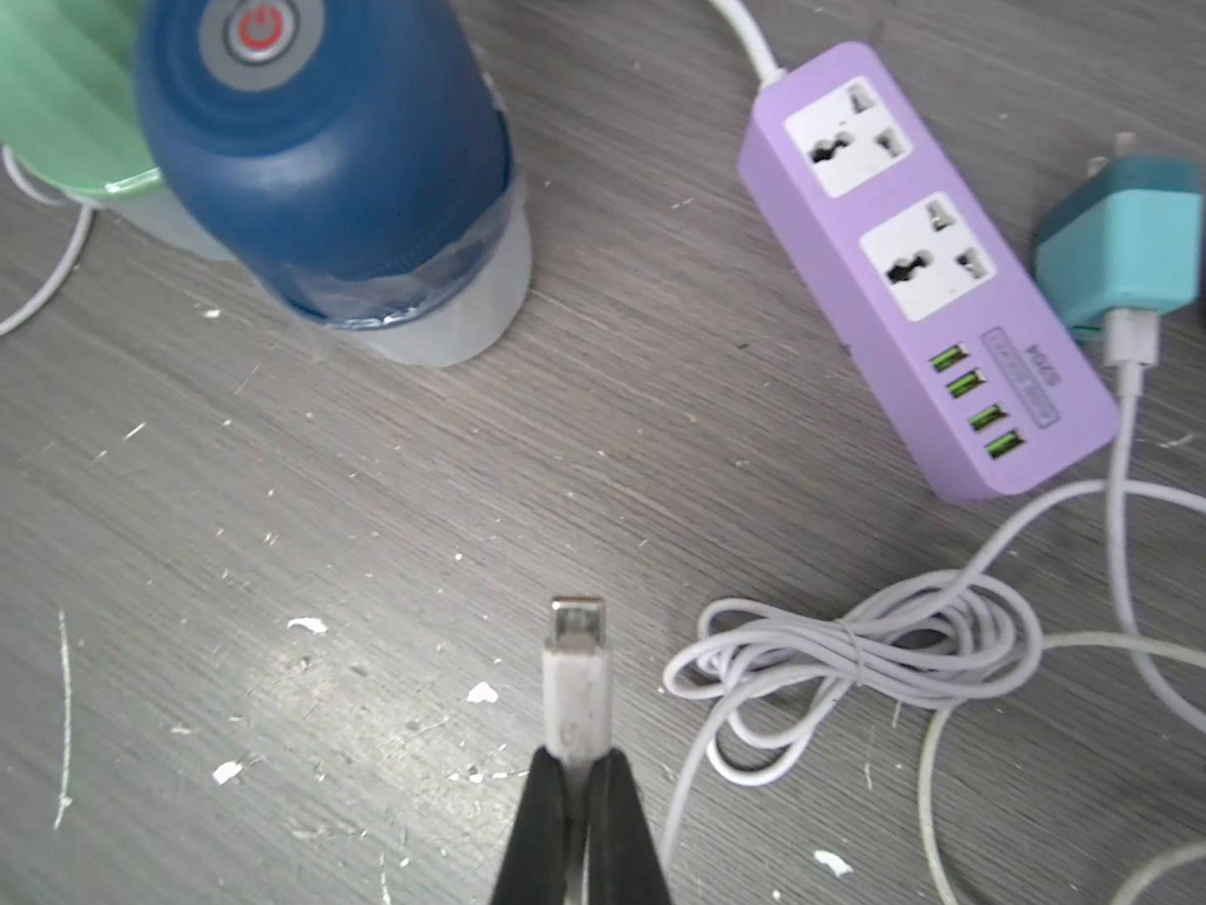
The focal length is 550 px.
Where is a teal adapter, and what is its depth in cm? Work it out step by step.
Position in the image: (1118, 245)
Edge pixels: (1101, 174), (1139, 310)
Apparent size = √((1139 - 1101)² + (310 - 174)²) = 141 px
Physical size ≈ 4.3 cm
Distance from the camera = focal length × physical size / apparent size = 550 × 4.3 / 141 = 16.8 cm
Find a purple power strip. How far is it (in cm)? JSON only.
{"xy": [923, 261], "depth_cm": 18.6}
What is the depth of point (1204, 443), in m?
0.198
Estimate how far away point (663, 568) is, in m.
0.210
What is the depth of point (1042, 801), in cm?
18.9
